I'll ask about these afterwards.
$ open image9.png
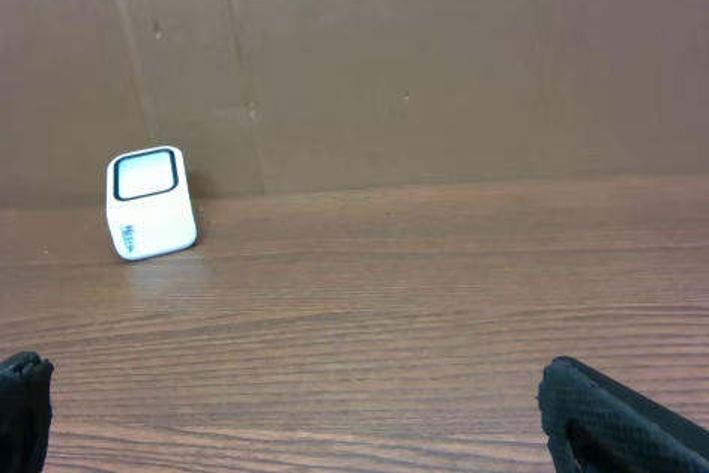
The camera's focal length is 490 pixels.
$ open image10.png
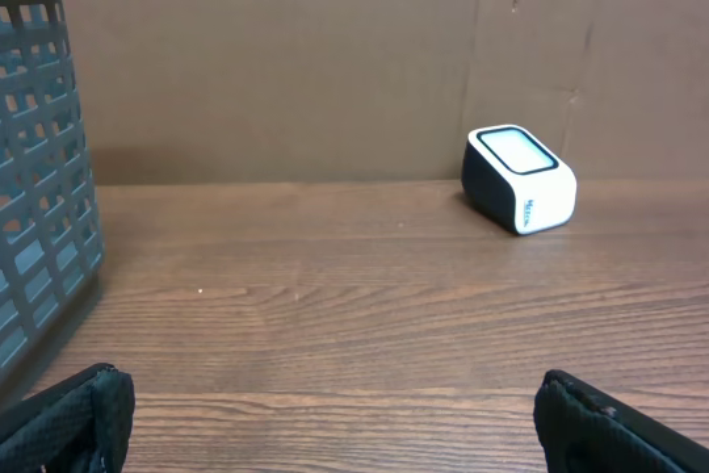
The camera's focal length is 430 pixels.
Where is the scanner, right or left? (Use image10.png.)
Right.
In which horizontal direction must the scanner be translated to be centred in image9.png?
Right.
